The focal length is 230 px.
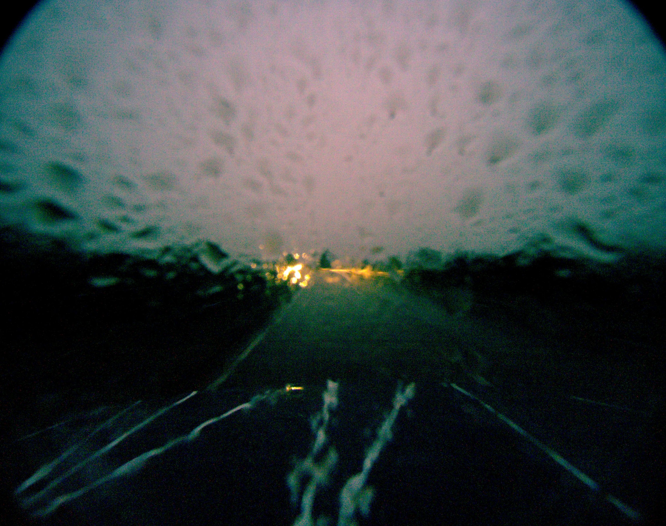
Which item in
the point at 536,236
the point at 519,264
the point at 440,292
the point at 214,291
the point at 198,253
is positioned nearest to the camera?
the point at 214,291

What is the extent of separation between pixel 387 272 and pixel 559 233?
68.1 ft

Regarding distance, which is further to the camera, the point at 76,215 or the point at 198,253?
the point at 198,253

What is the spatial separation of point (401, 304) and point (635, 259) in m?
27.6

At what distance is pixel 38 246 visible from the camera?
16.4 m

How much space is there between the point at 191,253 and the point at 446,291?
204ft

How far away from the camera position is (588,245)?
23.4 meters

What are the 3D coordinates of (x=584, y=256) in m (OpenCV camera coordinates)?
(25.09, -0.95, 23.45)

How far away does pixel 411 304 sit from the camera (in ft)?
30.0

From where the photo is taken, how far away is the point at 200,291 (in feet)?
22.7

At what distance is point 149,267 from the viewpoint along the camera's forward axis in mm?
20106

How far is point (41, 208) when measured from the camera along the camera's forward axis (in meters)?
14.9

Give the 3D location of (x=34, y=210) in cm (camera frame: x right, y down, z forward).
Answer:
(-1876, -346, 1465)

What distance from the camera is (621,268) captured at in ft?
75.2

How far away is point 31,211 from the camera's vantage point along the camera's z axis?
14403 mm

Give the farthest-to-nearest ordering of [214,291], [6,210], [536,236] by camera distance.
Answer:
[536,236], [6,210], [214,291]

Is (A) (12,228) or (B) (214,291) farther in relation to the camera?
(A) (12,228)

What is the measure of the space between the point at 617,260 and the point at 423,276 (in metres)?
22.2

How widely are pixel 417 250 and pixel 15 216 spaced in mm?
61462

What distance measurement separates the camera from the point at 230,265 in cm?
7646

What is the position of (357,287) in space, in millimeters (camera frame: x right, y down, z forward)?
(1667, 1559, 16797)

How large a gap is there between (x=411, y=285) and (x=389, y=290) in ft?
7.97
